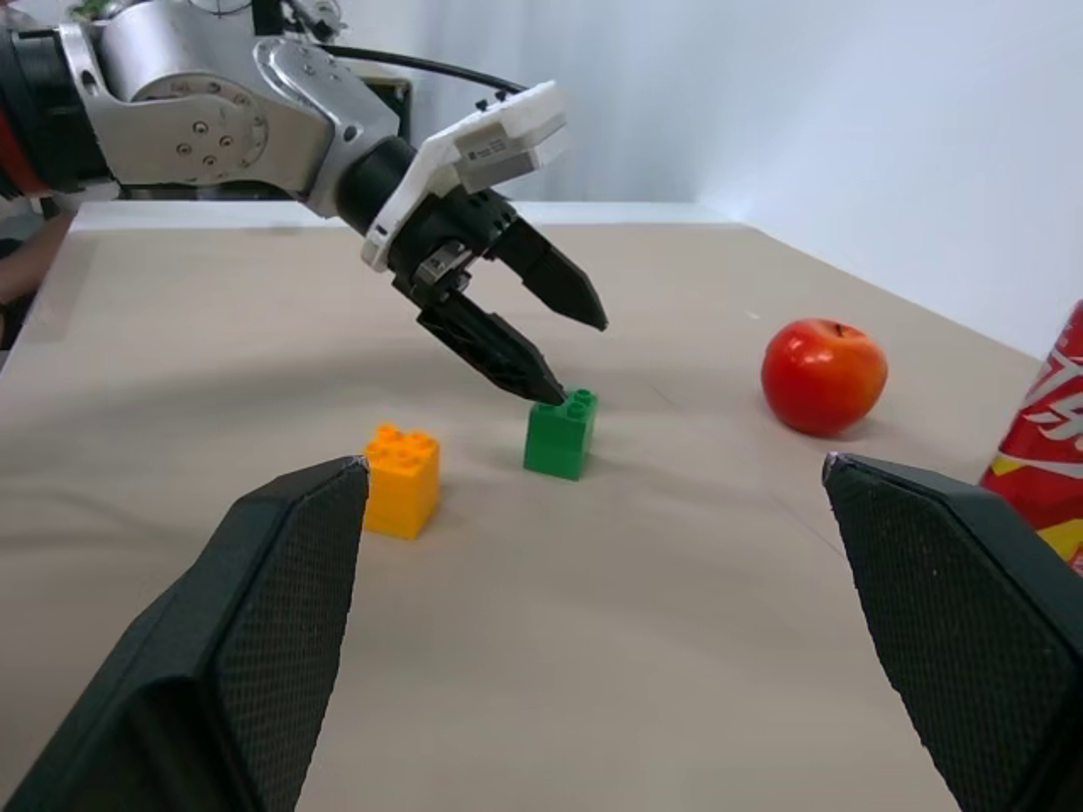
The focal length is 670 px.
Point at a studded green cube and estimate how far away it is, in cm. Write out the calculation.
Location: (562, 430)
Opposite edges: (551, 473), (566, 400)
Span in pixels = √((566 - 551)² + (473 - 400)²) = 75 px
Physical span ≈ 4.0 cm
Depth = focal length × physical span / span in pixels = 670 × 4.0 / 75 = 35.7 cm
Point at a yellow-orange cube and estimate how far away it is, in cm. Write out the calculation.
Location: (403, 457)
Opposite edges: (401, 536), (403, 432)
Span in pixels = √((403 - 401)² + (536 - 432)²) = 104 px
Physical span ≈ 4.6 cm
Depth = focal length × physical span / span in pixels = 670 × 4.6 / 104 = 29.6 cm
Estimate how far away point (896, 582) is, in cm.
8.3
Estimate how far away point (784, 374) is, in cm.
41.2
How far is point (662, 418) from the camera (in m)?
0.42
